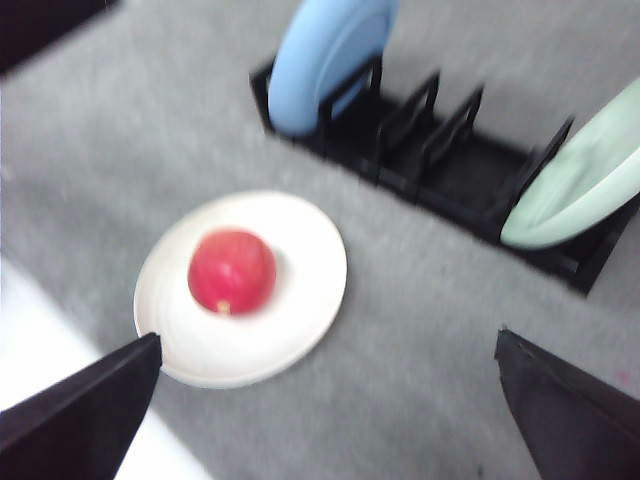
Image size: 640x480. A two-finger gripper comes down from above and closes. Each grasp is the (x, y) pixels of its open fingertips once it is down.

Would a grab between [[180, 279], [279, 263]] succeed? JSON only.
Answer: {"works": true}

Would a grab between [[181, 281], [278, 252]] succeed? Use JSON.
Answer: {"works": true}

